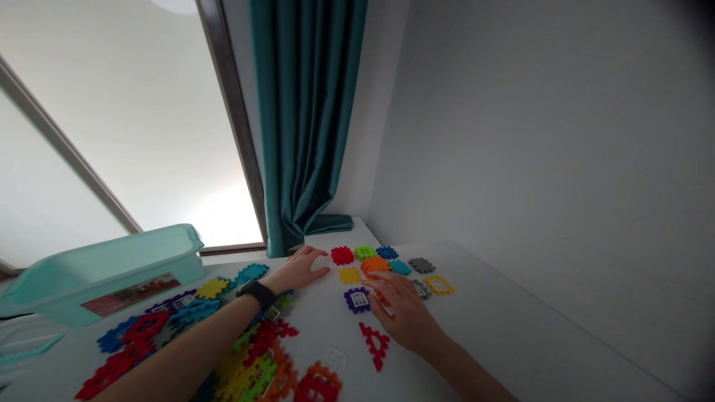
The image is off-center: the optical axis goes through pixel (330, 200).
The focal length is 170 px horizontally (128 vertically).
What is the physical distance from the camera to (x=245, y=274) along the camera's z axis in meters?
0.418

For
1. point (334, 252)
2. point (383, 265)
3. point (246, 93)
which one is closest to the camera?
point (383, 265)

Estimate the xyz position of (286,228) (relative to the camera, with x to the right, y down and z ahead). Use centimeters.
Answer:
(-26.5, 22.1, 104.0)

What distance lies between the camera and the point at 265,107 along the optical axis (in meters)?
0.642

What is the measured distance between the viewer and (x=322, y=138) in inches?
28.04

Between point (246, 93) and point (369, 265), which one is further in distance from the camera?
point (246, 93)

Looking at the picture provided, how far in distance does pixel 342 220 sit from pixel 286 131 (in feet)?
2.296

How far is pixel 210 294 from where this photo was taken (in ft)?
1.203

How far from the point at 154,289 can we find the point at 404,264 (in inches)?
22.61

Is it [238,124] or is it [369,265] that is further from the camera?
[238,124]

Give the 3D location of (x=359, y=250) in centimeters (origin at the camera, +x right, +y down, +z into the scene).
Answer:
(8.2, 19.1, 49.8)

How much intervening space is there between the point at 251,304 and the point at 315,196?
2.748ft

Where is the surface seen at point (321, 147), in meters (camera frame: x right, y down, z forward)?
(-0.038, -0.294, 0.725)

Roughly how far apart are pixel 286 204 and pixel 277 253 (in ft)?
1.540

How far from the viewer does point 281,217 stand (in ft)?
3.224

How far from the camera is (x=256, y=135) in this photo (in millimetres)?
816

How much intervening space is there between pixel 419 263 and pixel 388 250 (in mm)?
88

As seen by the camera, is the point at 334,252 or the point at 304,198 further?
the point at 304,198

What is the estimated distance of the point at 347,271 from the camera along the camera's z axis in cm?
45.1

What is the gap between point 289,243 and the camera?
1.105 meters

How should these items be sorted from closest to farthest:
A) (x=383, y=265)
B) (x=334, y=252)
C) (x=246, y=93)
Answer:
(x=383, y=265), (x=334, y=252), (x=246, y=93)

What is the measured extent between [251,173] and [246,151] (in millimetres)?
146

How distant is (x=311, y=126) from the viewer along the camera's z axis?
2.428 ft
